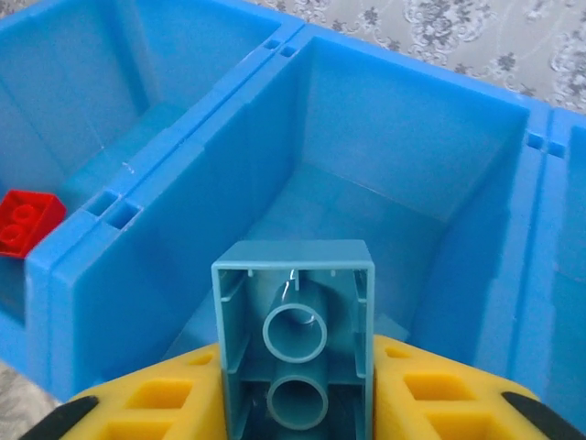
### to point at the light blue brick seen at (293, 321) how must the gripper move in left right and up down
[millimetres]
left 1 millimetre, then up 17 millimetres

